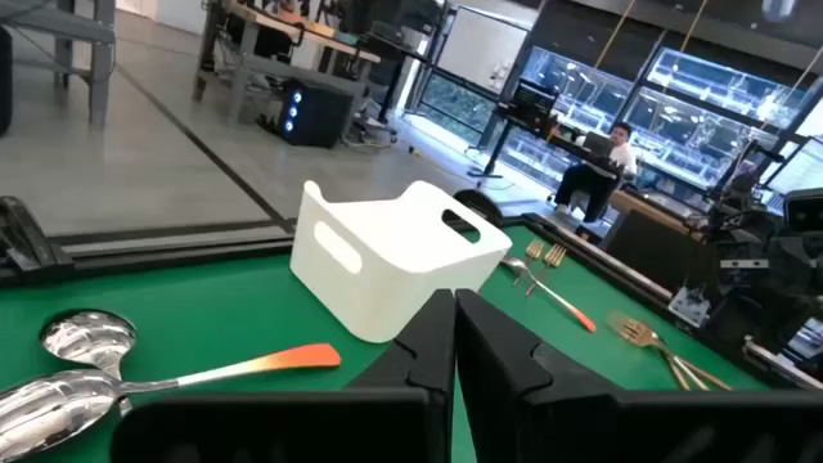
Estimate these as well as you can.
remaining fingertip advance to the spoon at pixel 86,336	10 centimetres.
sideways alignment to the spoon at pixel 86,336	Left: 20 centimetres.
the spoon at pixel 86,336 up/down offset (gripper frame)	Down: 8 centimetres.
